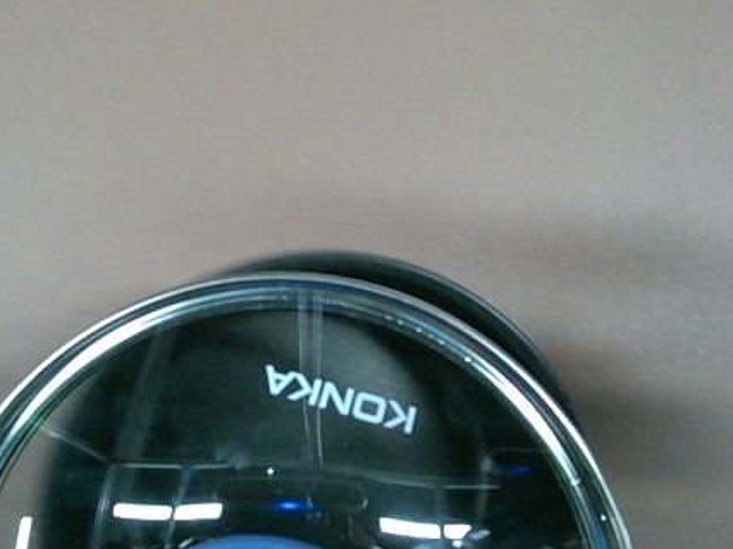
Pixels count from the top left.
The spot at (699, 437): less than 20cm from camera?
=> No.
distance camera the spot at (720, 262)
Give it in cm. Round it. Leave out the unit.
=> 31
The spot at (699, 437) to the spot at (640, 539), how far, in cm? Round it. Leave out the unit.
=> 5
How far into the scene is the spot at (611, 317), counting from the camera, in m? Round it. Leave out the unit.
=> 0.30
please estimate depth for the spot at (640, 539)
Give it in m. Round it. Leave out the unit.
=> 0.29
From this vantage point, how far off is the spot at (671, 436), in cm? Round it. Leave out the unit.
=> 30
